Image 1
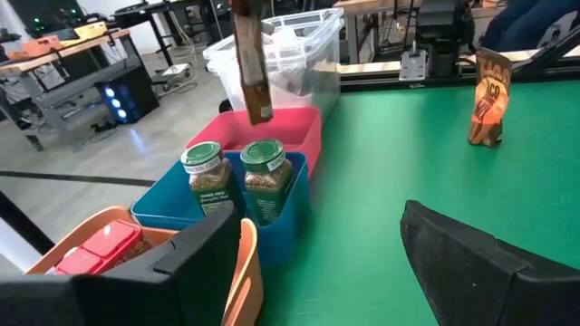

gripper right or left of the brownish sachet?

left

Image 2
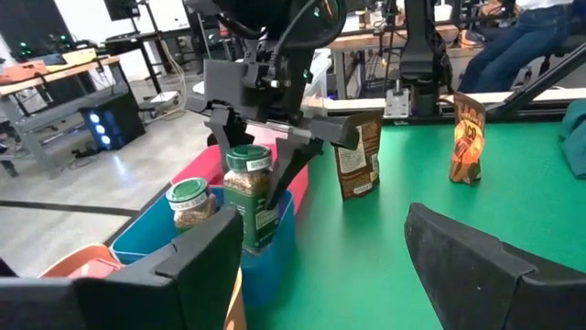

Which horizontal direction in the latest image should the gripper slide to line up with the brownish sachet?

right

